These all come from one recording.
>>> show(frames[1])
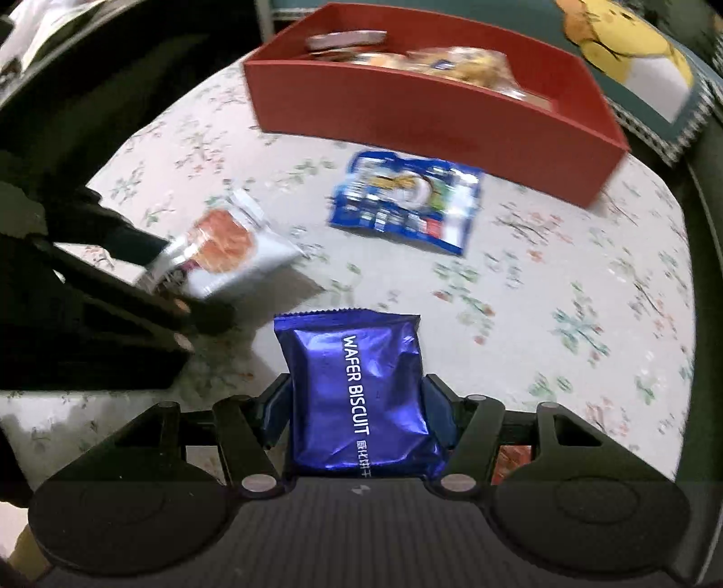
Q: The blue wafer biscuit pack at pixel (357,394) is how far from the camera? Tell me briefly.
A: Maybe 132 millimetres.
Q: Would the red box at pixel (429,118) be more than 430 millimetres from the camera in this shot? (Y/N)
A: N
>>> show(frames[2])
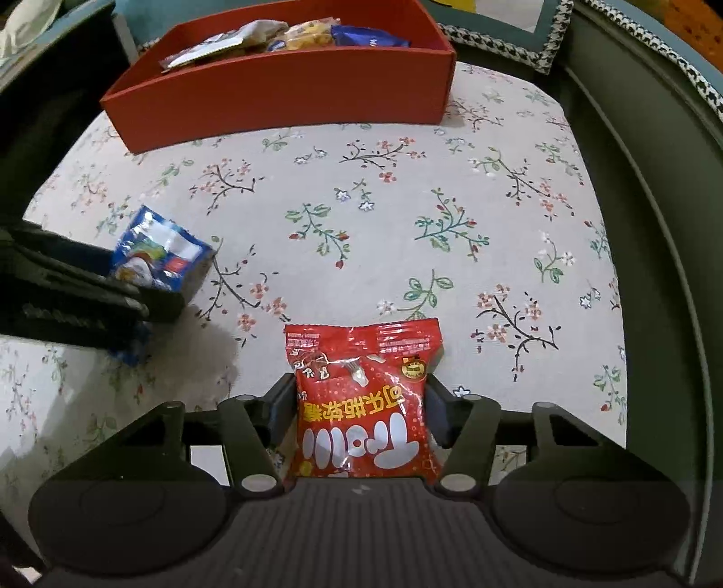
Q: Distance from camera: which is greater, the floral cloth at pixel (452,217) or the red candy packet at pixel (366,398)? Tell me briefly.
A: The floral cloth is the farther one.
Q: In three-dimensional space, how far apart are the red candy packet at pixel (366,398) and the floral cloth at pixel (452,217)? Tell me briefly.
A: 133 millimetres
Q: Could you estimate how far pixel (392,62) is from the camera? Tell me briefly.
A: About 192 millimetres.
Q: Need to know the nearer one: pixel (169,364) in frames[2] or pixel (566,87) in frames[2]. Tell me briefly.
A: It's pixel (169,364) in frames[2].
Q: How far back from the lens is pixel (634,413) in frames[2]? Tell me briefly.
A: That's 265 millimetres.
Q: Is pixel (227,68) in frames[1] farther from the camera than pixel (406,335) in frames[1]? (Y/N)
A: Y
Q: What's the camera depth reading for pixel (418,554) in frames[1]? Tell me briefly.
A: The depth is 39 millimetres.
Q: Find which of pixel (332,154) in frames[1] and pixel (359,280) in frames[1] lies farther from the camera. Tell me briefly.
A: Pixel (332,154) in frames[1] sits farther back.
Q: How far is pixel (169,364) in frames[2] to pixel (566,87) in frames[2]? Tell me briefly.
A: 631 millimetres
